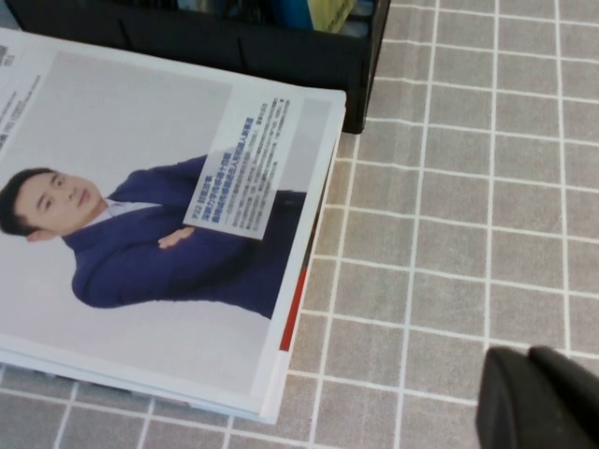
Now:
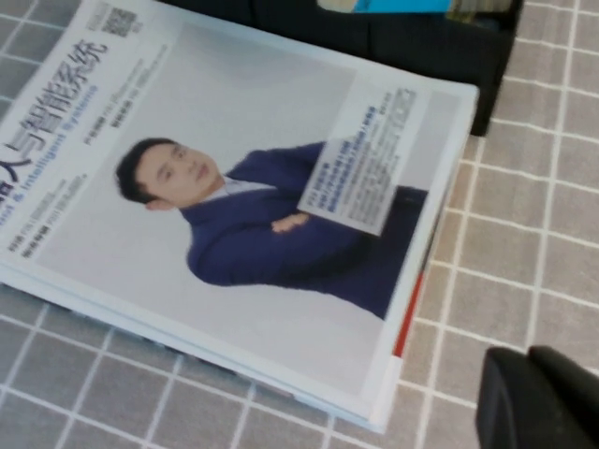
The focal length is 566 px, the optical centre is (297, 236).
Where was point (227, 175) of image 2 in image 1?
[110, 198]
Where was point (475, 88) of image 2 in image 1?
[343, 92]
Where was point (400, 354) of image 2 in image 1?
[287, 348]
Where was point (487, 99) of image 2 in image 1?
[356, 101]
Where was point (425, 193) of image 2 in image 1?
[304, 194]
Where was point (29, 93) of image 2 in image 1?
out of view
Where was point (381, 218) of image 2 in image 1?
[263, 223]
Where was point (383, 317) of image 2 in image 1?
[269, 316]
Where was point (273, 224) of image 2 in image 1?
[160, 240]
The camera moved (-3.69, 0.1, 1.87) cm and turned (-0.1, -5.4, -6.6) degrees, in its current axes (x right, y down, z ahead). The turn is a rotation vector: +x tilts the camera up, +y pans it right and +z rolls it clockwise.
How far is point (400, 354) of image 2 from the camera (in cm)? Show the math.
Match in image 1: (287, 348)
Lens distortion: small
With the camera's turn undone = (287, 348) rotated by (0.1, 5.4, 6.6) degrees = (328, 348)
Shift in x = 328 - 400 = -72 px
Pixels from centre = 328 - 297 = 31 px
Depth = (focal length * move right - pixels from centre * move ahead) / shift = (566 * (-3.69) - 31 * 1.87) / (-72) = (-2088.54 - 57.97) / (-72) = -2146.51 / (-72) = 29.8 cm
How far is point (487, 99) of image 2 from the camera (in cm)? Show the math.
Match in image 1: (356, 101)
Lens distortion: small
With the camera's turn undone = (356, 101) rotated by (0.1, 5.4, 6.6) degrees = (426, 109)
Shift in x = 426 - 487 = -61 px
Pixels from centre = 426 - 297 = 129 px
Depth = (focal length * move right - pixels from centre * move ahead) / shift = (566 * (-3.69) - 129 * 1.87) / (-61) = (-2088.54 - 241.23) / (-61) = -2329.77 / (-61) = 38.2 cm
